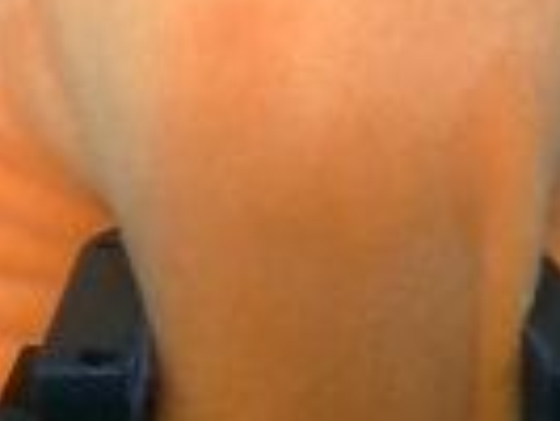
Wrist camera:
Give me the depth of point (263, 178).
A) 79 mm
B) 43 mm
A)
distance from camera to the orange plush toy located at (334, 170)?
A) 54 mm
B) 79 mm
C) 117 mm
B)
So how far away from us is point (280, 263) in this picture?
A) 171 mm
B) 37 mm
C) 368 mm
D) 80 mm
D)
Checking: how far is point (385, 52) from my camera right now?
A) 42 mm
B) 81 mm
B)
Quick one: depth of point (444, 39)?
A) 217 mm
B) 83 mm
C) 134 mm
B)
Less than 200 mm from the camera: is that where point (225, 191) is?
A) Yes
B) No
A)
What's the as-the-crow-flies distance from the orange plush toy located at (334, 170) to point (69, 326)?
28 mm.
